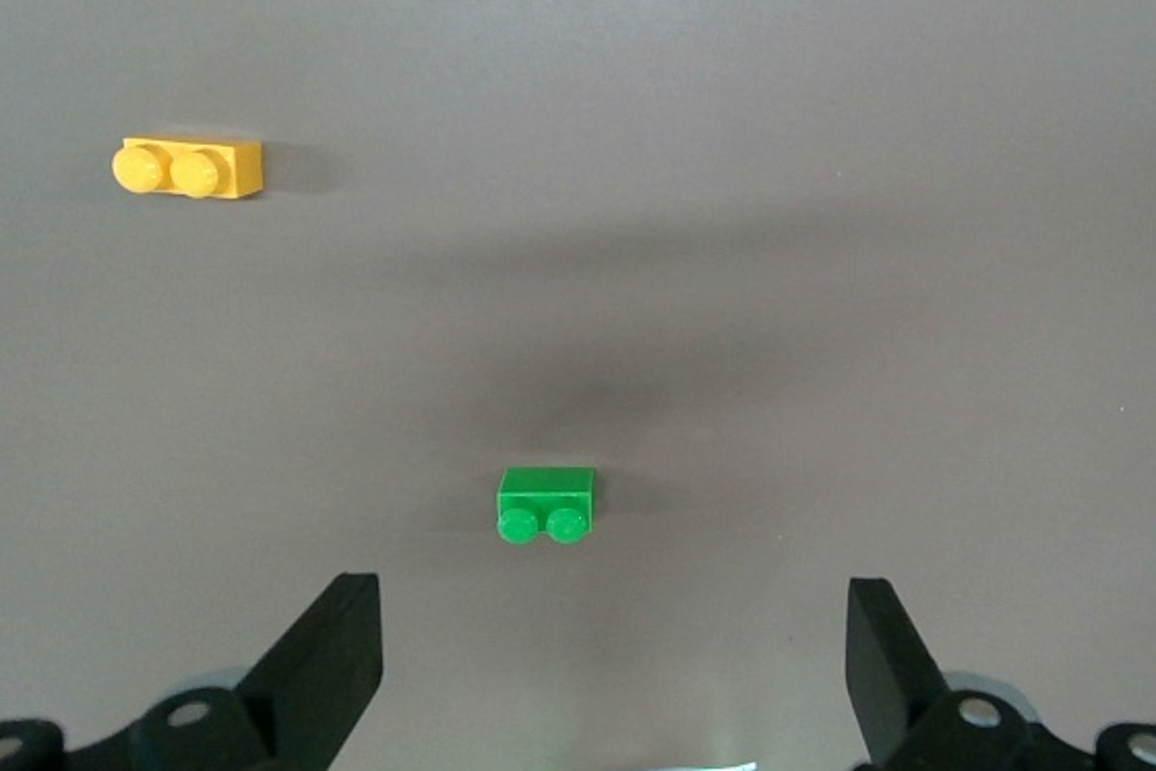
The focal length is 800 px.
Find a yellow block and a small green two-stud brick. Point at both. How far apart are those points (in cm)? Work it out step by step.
Yellow block: at (180, 166), depth: about 45.1 cm
Small green two-stud brick: at (540, 501), depth: about 54.5 cm
Offset in the image plane: about 28.6 cm
Depth offset = 54.5 - 45.1 = 9.4 cm
Total distance = sqrt(offset in the image plane^2 + depth offset^2) = sqrt(28.6^2 + 9.4^2) = 30.1 cm
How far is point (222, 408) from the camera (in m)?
0.55
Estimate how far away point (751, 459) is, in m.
0.58
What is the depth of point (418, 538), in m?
0.58
